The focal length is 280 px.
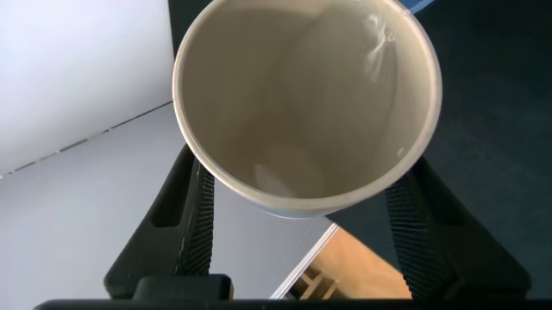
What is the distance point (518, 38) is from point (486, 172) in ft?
0.36

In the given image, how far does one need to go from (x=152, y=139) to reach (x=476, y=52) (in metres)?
0.47

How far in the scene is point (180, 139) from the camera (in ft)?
1.67

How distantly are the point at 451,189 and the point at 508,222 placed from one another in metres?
0.05

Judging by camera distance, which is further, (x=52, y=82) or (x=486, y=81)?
(x=52, y=82)

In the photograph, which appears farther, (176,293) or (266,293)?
(266,293)

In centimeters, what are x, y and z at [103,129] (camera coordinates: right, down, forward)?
(-30.5, -4.4, 50.3)

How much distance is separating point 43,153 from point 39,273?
0.20 meters

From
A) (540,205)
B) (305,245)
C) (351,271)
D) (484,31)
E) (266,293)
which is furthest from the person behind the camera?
(351,271)

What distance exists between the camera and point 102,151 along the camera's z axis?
1.560 feet

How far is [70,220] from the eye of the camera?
15.82 inches

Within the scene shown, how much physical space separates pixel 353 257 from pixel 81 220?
159.5cm

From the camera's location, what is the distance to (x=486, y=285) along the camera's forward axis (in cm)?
6.7

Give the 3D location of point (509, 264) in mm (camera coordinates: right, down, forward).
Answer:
(62, 29, 71)

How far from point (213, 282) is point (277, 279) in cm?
34.0

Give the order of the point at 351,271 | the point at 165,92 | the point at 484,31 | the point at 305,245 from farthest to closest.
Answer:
1. the point at 351,271
2. the point at 165,92
3. the point at 305,245
4. the point at 484,31

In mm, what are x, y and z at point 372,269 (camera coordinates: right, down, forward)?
(593, 673, 1618)

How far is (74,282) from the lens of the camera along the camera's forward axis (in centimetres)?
35.7

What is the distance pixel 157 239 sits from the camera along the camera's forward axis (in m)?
0.08

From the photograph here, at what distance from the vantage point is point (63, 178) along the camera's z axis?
0.44 meters

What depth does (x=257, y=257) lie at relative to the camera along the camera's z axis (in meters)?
0.39

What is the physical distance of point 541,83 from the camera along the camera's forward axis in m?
0.19

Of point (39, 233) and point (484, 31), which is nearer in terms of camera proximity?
point (484, 31)
